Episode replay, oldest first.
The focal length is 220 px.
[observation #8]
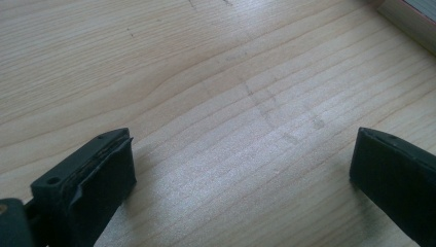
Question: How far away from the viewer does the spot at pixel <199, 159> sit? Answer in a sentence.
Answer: In camera coordinates, the spot at pixel <199, 159> has a depth of 10.2 cm.

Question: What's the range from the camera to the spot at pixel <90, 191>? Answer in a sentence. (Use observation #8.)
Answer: The range from the camera to the spot at pixel <90, 191> is 6.2 cm.

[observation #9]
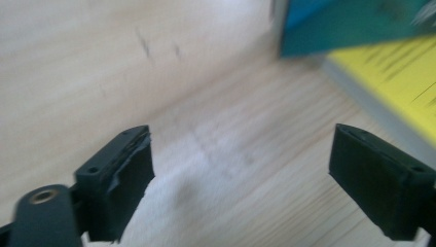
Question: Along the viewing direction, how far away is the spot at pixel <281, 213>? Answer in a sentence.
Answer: Seen from the camera, the spot at pixel <281, 213> lies at a depth of 13.0 cm.

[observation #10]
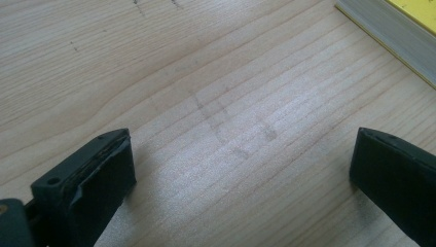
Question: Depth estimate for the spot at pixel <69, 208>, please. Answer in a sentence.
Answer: The spot at pixel <69, 208> sits 5.5 cm from the camera.

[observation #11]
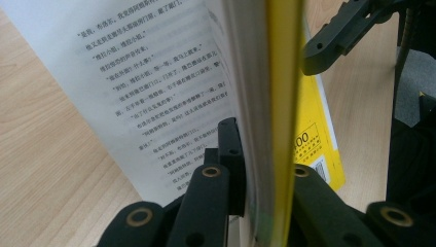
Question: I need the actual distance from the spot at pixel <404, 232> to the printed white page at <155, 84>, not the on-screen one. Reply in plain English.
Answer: Straight-line distance, the spot at pixel <404, 232> to the printed white page at <155, 84>: 12.2 cm.

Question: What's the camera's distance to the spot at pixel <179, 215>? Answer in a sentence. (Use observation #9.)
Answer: Relative to the camera, the spot at pixel <179, 215> sits at a depth of 13.1 cm.

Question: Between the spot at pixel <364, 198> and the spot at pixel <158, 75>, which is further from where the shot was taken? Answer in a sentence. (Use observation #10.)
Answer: Out of the spot at pixel <158, 75> and the spot at pixel <364, 198>, the one further from the camera is the spot at pixel <158, 75>.

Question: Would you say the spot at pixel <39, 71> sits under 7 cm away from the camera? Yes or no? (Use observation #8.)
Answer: no

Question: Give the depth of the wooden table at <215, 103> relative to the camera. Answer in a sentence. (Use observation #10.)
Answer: Along the camera's viewing axis, the wooden table at <215, 103> is 11.1 cm out.

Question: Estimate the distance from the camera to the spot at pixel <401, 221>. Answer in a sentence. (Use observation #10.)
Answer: Measured from the camera, the spot at pixel <401, 221> is 6.4 cm away.

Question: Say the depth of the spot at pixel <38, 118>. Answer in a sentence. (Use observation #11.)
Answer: The z-distance from the camera to the spot at pixel <38, 118> is 21.7 cm.

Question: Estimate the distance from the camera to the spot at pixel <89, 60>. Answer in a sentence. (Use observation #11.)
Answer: Looking through the camera, the spot at pixel <89, 60> is about 10.9 cm away.

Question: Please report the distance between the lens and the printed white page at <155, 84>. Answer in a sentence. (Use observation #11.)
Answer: The printed white page at <155, 84> is at a depth of 13.0 cm.

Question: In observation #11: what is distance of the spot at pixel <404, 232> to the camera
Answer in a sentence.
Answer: The camera depth at the spot at pixel <404, 232> is 4.9 cm.

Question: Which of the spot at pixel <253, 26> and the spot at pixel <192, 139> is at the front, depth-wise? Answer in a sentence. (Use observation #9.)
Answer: The nearer to the camera, of the spot at pixel <253, 26> and the spot at pixel <192, 139>, is the spot at pixel <192, 139>.

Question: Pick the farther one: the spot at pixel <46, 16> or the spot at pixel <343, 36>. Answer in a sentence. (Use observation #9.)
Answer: Of the pair the spot at pixel <46, 16> and the spot at pixel <343, 36>, the one farther out is the spot at pixel <46, 16>.

